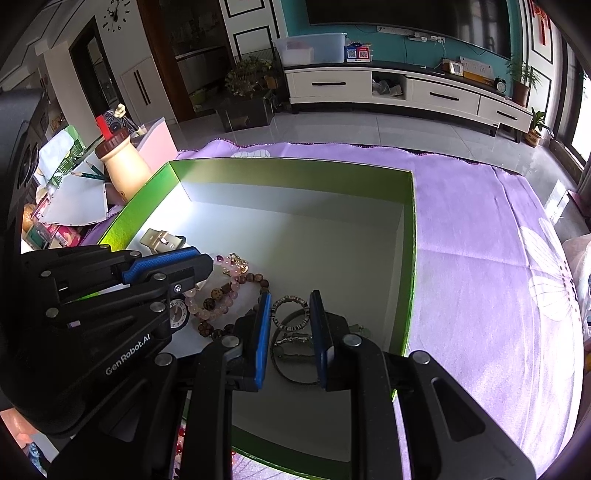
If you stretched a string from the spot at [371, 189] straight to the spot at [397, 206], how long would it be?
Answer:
2.9 cm.
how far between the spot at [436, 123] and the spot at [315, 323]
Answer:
181.4 cm.
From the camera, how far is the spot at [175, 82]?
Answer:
184.5 cm.
